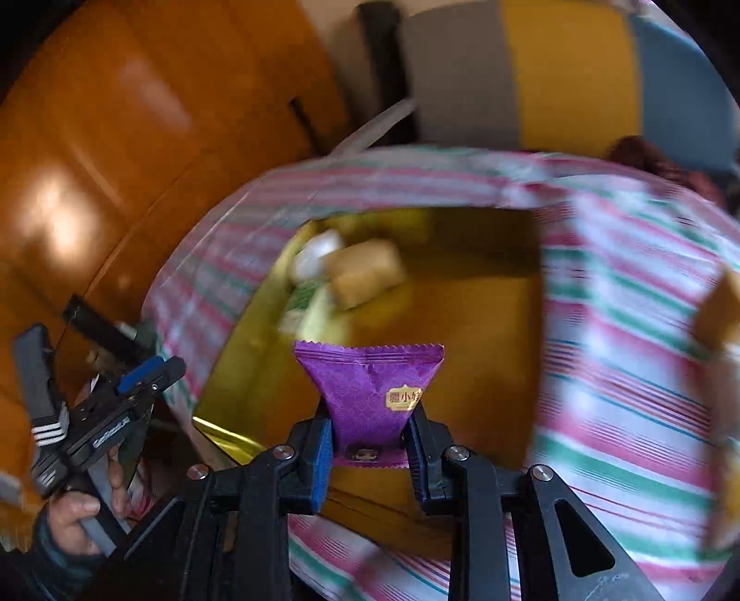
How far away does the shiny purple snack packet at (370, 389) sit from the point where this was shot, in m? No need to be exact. 0.09 m
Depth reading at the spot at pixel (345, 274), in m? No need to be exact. 0.28 m
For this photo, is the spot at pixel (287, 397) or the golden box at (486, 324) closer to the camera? the golden box at (486, 324)
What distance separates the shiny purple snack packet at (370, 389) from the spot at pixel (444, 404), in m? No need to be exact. 0.13 m
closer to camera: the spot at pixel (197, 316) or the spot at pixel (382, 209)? the spot at pixel (382, 209)
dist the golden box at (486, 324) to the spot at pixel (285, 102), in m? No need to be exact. 1.21 m
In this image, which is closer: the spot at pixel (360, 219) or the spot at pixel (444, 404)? the spot at pixel (444, 404)
